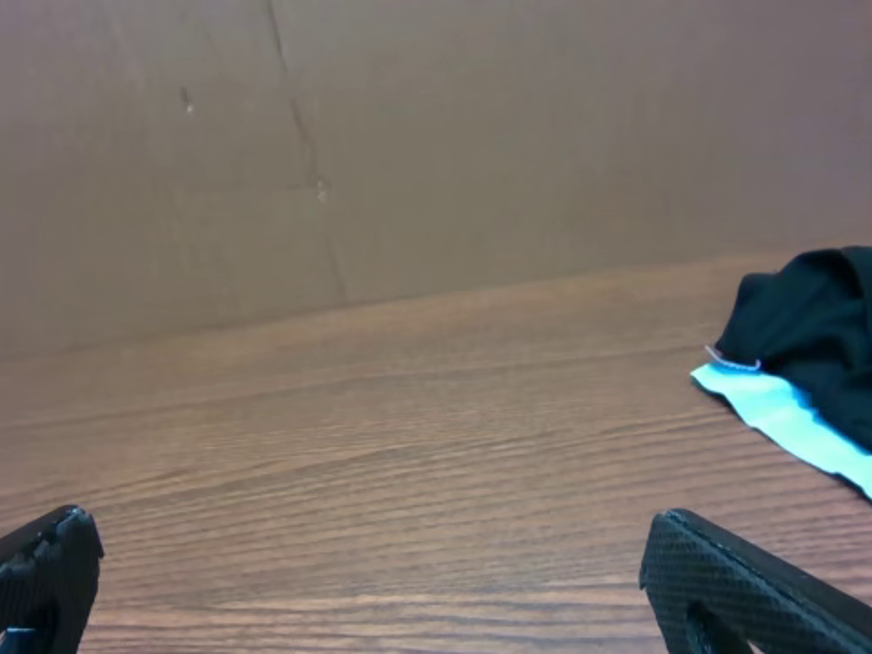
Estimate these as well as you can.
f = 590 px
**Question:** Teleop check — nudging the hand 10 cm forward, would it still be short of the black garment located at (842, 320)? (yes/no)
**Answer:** Yes.

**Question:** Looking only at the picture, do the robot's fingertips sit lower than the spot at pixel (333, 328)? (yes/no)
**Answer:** Yes.

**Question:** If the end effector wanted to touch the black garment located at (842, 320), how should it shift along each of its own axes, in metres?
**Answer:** 0.285 to the right, 0.074 down and 0.254 forward

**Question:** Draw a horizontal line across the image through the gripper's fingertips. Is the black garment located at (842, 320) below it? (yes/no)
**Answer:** No.

